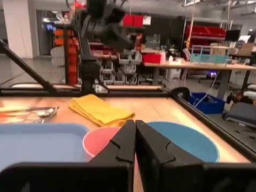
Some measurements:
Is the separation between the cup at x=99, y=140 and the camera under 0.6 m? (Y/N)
Y.
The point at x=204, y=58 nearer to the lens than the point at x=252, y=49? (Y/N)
Y.
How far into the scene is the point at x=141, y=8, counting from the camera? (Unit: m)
Roughly 4.34 m.
